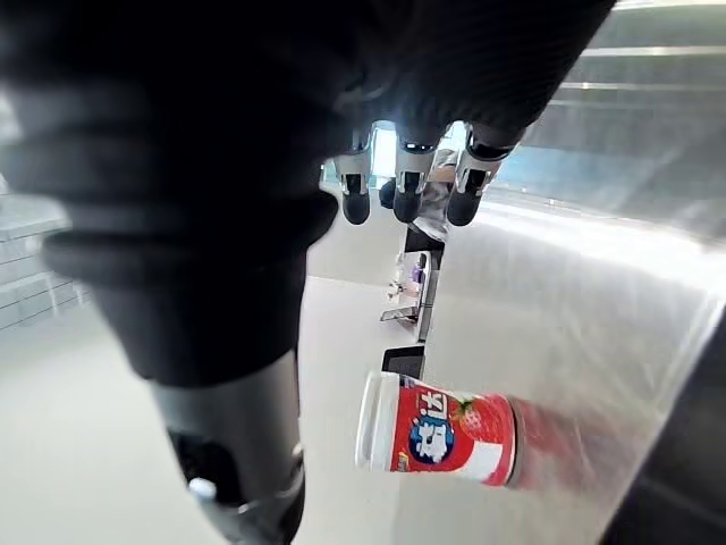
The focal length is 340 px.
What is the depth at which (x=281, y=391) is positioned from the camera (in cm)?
7.0

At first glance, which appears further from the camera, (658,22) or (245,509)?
(658,22)

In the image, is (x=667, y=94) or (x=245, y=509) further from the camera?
(x=667, y=94)

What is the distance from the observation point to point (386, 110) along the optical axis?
0.097 meters

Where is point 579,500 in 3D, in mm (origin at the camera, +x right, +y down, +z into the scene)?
(99, 94, 150)

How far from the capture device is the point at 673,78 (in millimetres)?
134

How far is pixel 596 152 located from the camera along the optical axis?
180 mm

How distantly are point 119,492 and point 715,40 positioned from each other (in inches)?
62.65

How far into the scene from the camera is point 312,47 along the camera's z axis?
1.88 inches

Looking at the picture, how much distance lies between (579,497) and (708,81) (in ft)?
0.562

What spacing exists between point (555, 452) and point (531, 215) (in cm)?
16.1

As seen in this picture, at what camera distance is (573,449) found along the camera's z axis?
161mm

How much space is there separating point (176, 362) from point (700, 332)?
0.474 ft

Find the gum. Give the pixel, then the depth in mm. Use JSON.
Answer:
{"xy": [439, 436], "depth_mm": 208}

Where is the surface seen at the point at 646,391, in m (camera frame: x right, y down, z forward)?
(0.104, 0.038, 0.122)

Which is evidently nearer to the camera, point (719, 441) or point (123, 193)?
point (123, 193)

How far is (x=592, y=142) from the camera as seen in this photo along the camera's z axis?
18.5 cm

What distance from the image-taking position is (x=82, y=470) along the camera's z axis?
1.219 meters
